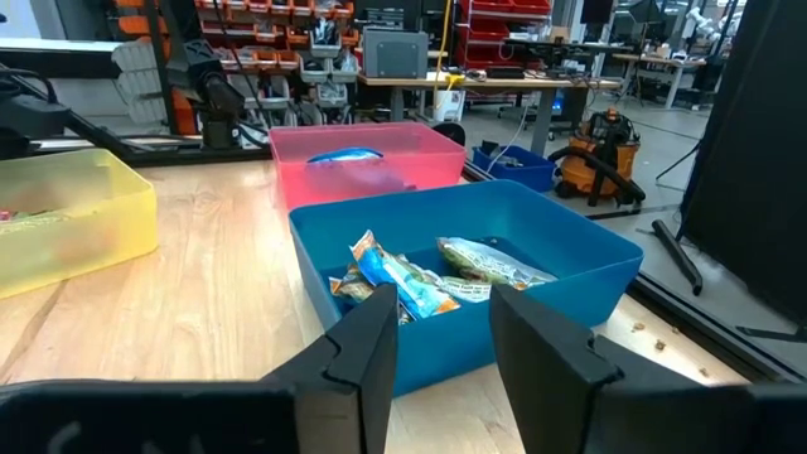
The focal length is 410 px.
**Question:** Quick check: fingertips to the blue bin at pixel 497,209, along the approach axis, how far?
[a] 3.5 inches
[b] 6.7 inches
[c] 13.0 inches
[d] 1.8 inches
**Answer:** [c]

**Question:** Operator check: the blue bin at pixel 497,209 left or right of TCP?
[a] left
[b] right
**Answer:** [b]

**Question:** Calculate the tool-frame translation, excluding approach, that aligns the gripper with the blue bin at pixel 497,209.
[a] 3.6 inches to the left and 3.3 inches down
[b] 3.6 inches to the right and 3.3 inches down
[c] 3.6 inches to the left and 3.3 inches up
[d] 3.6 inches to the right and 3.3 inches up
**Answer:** [b]

